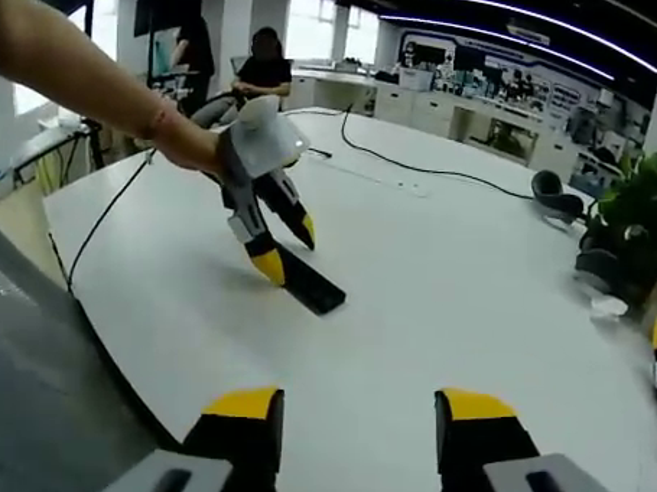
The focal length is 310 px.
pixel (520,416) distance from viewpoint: 9 in
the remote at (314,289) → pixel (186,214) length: 11 in
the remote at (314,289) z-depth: 13 in
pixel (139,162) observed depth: 27 in
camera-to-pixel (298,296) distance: 14 in
